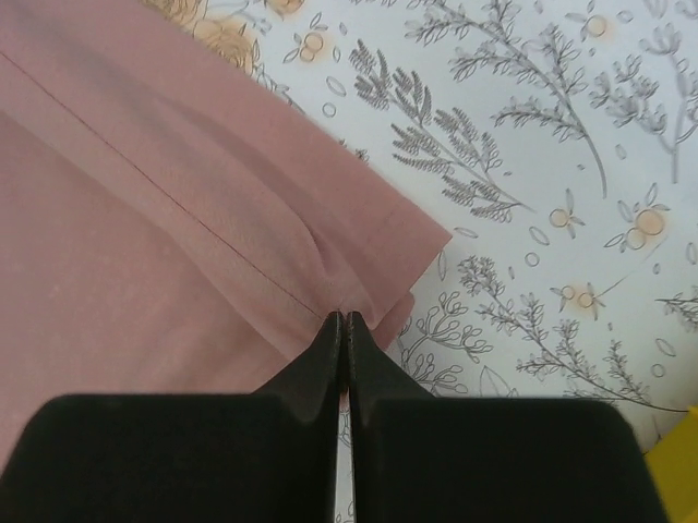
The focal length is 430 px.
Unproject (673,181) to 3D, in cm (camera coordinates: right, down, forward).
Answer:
(15.0, -3.9, 19.6)

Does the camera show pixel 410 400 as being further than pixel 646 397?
No

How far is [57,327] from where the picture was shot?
0.202 metres

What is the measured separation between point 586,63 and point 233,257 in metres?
0.184

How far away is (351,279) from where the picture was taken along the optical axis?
18.7 centimetres

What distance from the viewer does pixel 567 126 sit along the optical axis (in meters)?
0.197

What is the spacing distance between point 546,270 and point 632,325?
0.156 feet

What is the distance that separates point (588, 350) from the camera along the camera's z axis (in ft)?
0.652

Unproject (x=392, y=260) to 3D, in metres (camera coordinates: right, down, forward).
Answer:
(0.019, -0.002, 0.193)

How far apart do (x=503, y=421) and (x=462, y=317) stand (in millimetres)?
173

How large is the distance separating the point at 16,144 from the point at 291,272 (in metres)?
0.146

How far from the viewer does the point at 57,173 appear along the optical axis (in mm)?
199

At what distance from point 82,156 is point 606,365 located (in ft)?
0.861

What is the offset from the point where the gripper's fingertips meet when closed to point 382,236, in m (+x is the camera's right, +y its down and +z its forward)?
(0.016, -0.032, 0.045)

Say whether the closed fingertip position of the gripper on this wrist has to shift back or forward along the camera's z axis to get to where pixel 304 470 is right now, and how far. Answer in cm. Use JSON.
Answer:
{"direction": "back", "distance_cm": 9.7}

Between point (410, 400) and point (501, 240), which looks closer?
point (410, 400)

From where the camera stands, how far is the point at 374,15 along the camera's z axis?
197 mm

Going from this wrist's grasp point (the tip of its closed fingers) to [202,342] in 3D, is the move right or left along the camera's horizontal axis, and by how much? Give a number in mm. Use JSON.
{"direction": "left", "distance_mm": 66}

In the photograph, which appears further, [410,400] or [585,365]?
[585,365]

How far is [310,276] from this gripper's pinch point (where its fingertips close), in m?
0.041

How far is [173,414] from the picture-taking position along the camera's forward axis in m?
0.033

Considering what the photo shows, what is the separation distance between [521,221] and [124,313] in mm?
190

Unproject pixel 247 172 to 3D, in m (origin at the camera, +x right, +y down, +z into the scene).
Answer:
(-0.046, -0.042, 0.192)

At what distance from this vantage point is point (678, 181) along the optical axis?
0.196 m

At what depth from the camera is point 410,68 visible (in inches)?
7.78
